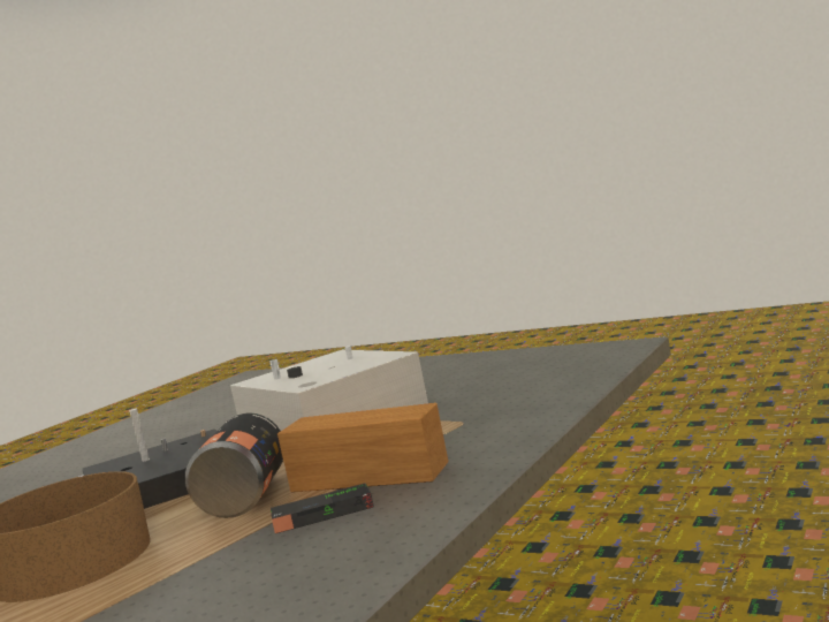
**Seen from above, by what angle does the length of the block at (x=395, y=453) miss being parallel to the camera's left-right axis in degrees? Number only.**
19

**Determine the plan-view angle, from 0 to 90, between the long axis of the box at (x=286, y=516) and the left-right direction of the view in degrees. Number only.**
12

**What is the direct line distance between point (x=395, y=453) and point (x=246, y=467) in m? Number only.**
0.137

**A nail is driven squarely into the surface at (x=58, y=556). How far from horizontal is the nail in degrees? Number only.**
1

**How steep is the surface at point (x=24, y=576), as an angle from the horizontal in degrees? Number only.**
88

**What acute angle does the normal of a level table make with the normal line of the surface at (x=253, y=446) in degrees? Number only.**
53

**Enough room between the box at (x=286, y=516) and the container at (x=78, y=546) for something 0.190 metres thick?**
Nope

